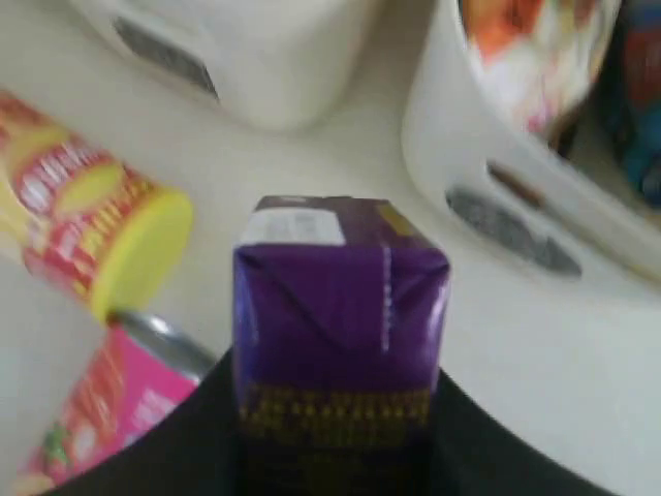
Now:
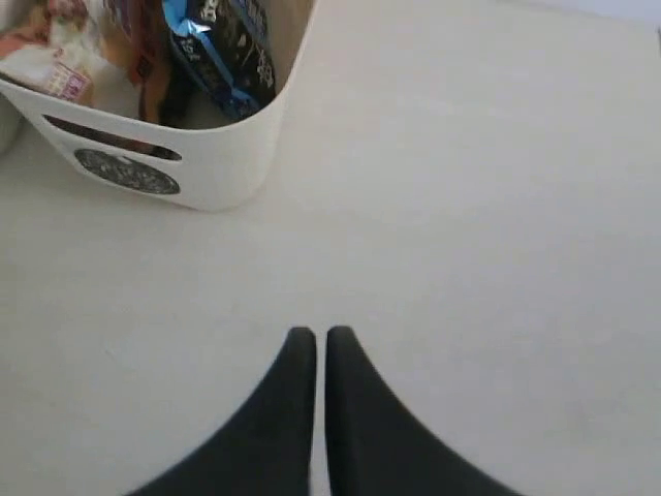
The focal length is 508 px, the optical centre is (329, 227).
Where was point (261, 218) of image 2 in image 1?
[615, 309]
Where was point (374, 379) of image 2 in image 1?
on the gripper
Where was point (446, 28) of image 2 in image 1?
out of view
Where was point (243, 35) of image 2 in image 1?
out of view
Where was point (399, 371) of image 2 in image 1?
out of view
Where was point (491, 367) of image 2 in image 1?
out of view
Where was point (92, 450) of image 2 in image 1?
out of view
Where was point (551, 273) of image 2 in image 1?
out of view
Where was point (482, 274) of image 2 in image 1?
out of view
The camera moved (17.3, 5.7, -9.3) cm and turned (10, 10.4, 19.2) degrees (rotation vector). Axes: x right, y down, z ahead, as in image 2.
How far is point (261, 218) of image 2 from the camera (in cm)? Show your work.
In image 1: (615, 309)
Lens distortion: small
Without the rotation = (615, 309) rotated by (-10, -10.4, -19.2) degrees = (535, 311)
Disparity in x = 535 - 261 = 274 px
Pixels from centre = 535 - 329 = 206 px
Depth = (focal length * move right - pixels from centre * move ahead) / disparity = (508 * 17.3 - 206 * (-9.3)) / 274 = (8788.4 - (-1915.8)) / 274 = 10704.2 / 274 = 39.1 cm
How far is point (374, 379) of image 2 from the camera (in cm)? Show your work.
In image 1: it moves with the camera, so can't triangulate
Depth ≈ 9.1 cm
